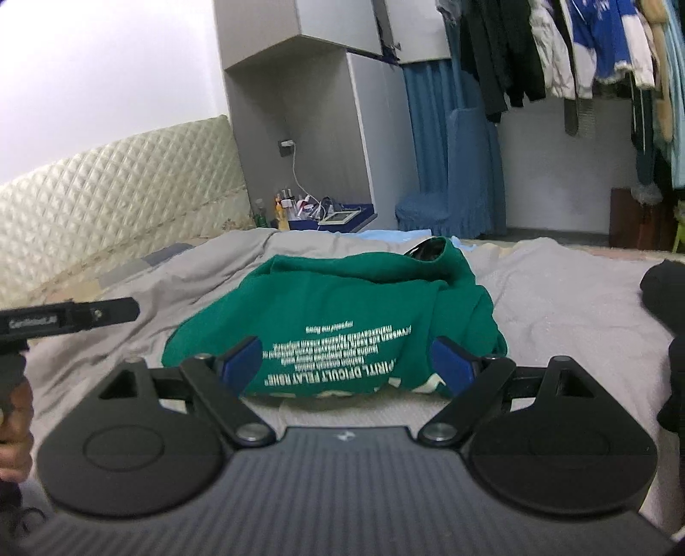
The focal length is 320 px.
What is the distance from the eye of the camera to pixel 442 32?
1.680 m

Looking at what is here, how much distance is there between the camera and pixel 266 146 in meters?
1.583

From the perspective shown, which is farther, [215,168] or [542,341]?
[215,168]

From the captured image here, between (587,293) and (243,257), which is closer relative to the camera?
(587,293)

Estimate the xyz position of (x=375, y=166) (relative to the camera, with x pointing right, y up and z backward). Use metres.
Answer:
(0.155, 0.546, -1.643)

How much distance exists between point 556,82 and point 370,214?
122.0 cm

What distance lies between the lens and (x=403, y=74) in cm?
199.3

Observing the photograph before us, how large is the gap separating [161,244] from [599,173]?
2690mm

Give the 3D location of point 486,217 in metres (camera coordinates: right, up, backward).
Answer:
(0.826, 0.296, -1.725)

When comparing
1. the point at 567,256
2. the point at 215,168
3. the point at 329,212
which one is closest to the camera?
the point at 567,256

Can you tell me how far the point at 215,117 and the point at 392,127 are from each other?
1.073m

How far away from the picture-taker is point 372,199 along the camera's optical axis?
1653 millimetres

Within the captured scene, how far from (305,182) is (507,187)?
1.477m

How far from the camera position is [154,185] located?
1.028 meters

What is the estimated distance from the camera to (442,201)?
1.946 m

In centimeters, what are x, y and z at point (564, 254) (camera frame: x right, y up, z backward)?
(46.1, 2.8, -55.6)

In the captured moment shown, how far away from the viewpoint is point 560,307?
0.423 meters

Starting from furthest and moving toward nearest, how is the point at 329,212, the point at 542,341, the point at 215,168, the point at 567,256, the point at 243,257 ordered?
1. the point at 329,212
2. the point at 215,168
3. the point at 243,257
4. the point at 567,256
5. the point at 542,341

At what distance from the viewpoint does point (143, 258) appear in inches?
38.06

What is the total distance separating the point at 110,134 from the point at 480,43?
1.569 meters

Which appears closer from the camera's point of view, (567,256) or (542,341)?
(542,341)

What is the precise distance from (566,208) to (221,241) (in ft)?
7.555

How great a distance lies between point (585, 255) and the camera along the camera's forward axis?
55.7 cm
